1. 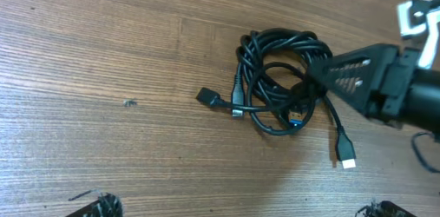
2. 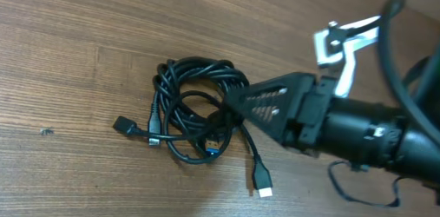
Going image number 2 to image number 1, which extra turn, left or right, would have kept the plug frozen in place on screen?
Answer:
right
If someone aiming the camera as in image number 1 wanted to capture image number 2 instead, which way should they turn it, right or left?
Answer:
right
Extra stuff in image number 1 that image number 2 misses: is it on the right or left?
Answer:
left
